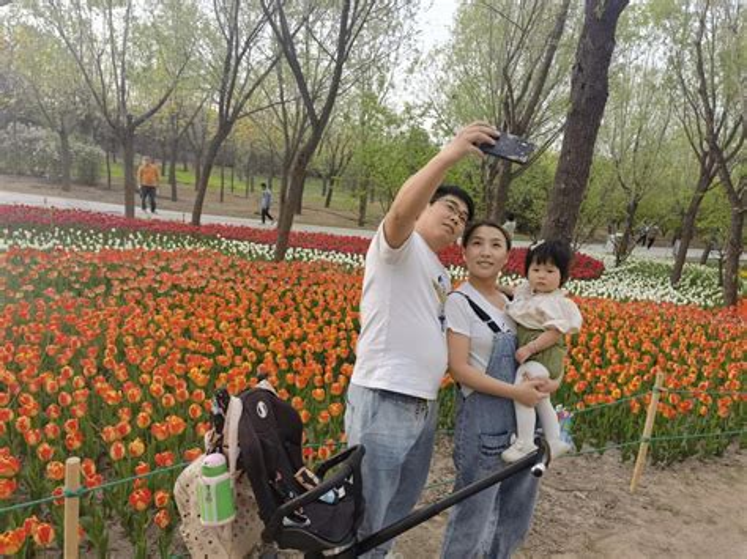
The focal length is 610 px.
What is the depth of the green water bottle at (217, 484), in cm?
175.1
